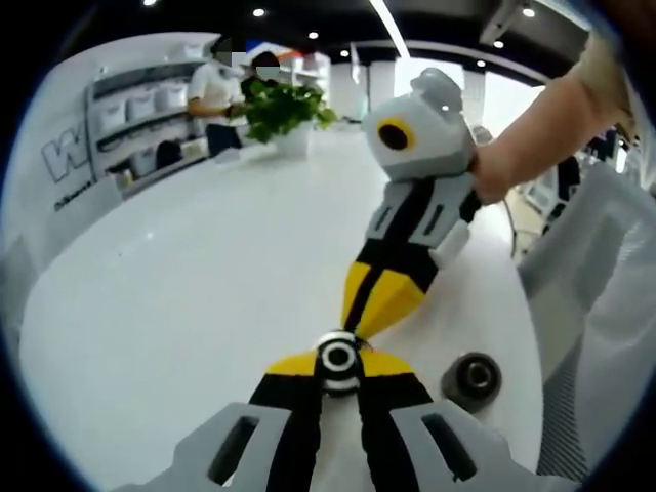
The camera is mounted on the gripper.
the metal wheel located at 336,355 or the spot at pixel 280,387 nearer to camera
=> spot at pixel 280,387
Where along the depth axis is the spot at pixel 497,318, counting from the camera, in inches?
=> 6.0
From where this photo was taken, how far away is the spot at pixel 418,343, in inches?
=> 5.7
How far is the spot at pixel 182,285 from me, looking through this camera, in inches?
=> 8.0
